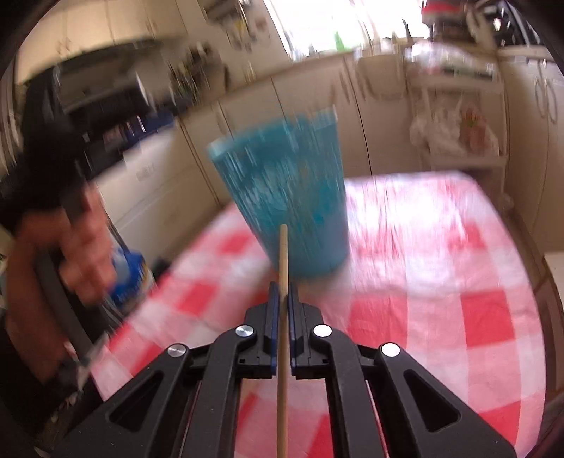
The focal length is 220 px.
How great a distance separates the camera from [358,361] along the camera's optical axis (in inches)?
2.36

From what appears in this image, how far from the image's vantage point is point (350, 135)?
90.7 centimetres

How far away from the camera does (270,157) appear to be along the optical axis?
0.150 meters

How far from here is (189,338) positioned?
21.1cm

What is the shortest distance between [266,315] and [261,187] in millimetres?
107

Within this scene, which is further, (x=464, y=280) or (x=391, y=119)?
(x=391, y=119)

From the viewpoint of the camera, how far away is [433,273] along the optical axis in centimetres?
18.0

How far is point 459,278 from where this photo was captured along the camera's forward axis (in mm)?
159

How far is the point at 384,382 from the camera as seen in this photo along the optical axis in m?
0.054

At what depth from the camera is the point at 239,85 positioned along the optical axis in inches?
36.90

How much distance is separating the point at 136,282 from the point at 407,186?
2.664ft

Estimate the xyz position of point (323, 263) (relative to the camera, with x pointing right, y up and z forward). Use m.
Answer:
(0.042, -0.029, 0.225)

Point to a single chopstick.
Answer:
[282,267]

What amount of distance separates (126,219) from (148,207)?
16.5cm

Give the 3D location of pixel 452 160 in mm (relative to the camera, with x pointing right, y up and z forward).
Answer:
(573, 256, 537)

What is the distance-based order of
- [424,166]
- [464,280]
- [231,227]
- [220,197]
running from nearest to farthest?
1. [464,280]
2. [231,227]
3. [424,166]
4. [220,197]

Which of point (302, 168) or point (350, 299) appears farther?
point (350, 299)

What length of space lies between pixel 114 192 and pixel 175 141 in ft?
1.819
